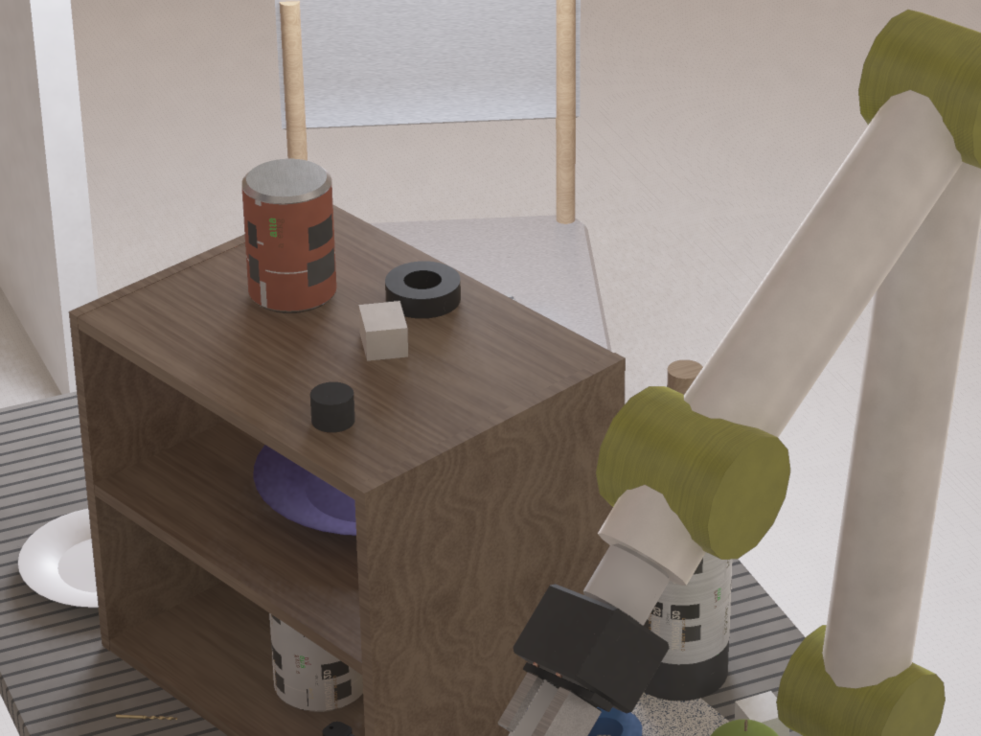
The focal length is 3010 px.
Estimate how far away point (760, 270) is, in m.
5.124
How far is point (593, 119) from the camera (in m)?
5.611
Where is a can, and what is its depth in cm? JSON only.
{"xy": [289, 235], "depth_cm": 245.6}
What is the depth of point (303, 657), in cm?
254.8
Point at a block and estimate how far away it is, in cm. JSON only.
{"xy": [383, 331], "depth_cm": 242.2}
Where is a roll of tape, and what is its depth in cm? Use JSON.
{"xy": [423, 288], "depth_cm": 252.9}
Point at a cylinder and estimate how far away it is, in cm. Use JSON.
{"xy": [332, 407], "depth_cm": 233.1}
